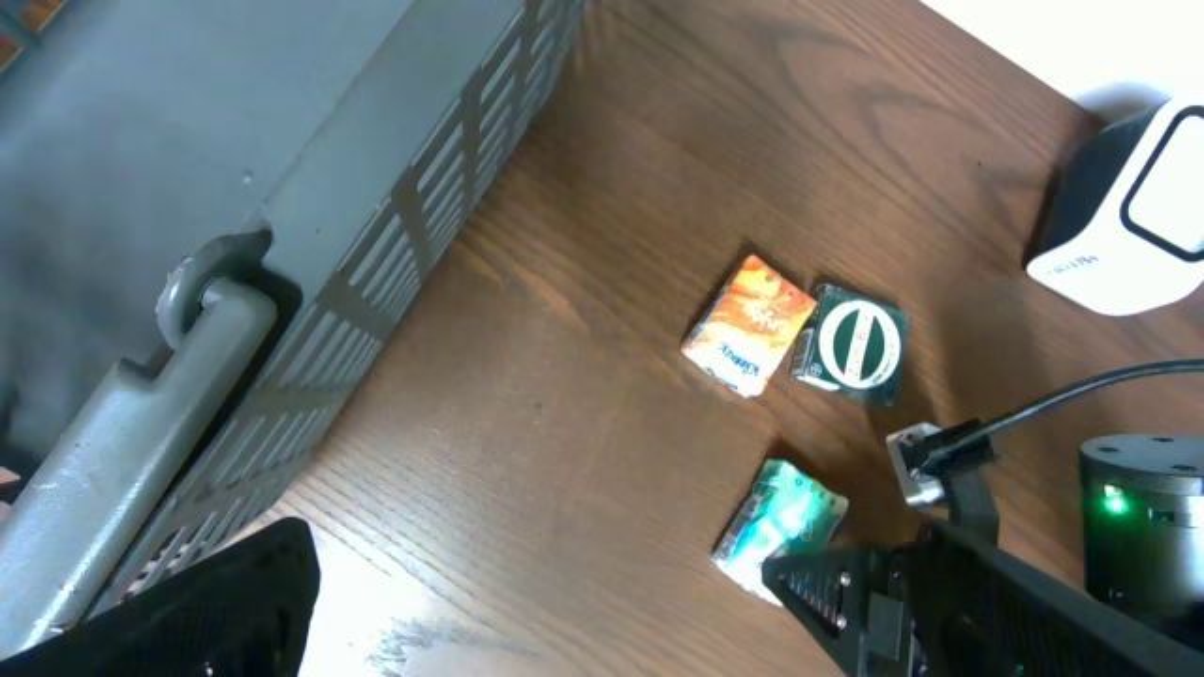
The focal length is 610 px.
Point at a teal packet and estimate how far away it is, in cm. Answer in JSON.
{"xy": [787, 518], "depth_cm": 36.0}
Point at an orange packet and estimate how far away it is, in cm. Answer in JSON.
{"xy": [742, 337], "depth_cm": 36.9}
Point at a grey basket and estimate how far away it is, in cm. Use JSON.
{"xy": [369, 179], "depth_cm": 17.6}
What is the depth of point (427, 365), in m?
0.367
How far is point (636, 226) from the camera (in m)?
0.400
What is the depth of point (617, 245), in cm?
39.6
